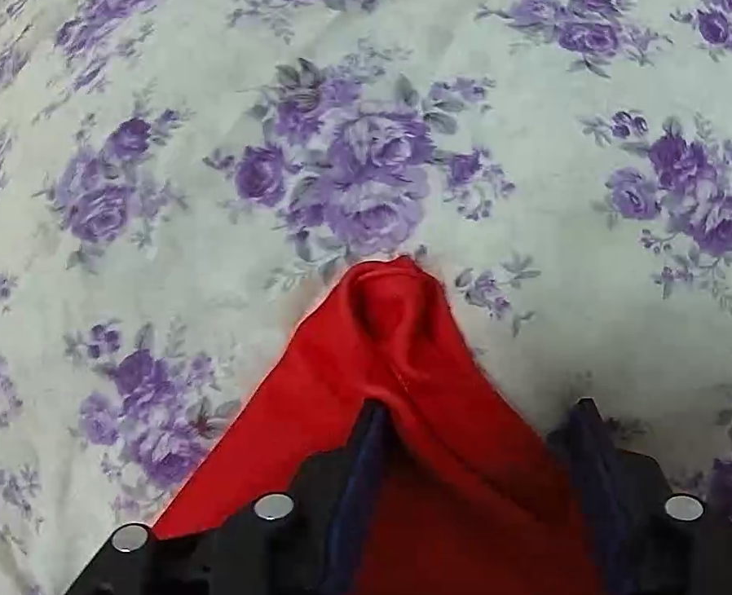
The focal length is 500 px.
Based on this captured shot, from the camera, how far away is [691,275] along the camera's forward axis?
113mm

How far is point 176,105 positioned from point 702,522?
17.3 centimetres

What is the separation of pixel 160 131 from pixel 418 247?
91mm

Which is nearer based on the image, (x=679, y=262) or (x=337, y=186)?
(x=679, y=262)

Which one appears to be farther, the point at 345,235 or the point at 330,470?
the point at 345,235

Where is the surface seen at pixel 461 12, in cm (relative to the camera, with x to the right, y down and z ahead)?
(2.8, -9.8, 15.0)

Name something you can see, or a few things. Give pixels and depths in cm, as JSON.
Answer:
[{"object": "sheet", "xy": [478, 56], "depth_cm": 14.4}, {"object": "pants", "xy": [444, 546], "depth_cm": 10.7}]

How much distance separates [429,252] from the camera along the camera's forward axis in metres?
0.13

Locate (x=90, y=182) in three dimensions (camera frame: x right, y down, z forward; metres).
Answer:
(-0.095, -0.037, 0.149)

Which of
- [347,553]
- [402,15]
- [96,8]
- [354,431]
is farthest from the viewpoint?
[96,8]

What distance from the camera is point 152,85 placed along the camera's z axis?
149 millimetres

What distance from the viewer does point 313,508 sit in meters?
0.08

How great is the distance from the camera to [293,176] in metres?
0.14

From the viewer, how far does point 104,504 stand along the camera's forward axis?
0.425ft

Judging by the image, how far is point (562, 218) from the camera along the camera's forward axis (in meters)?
0.12

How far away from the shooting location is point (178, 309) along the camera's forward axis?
0.14m

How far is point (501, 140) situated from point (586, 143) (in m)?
0.03
